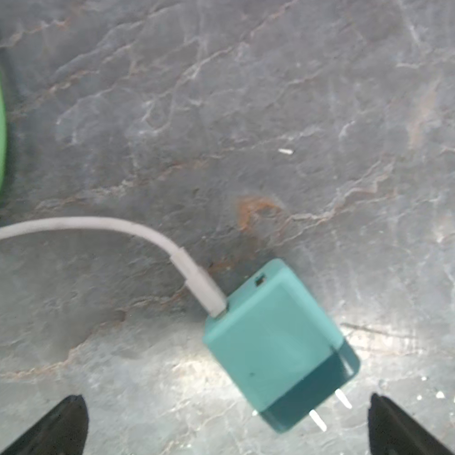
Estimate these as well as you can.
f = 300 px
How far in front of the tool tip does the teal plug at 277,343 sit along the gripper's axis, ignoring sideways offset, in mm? 18 mm
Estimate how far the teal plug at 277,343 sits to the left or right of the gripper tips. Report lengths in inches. Right by 0.7 in
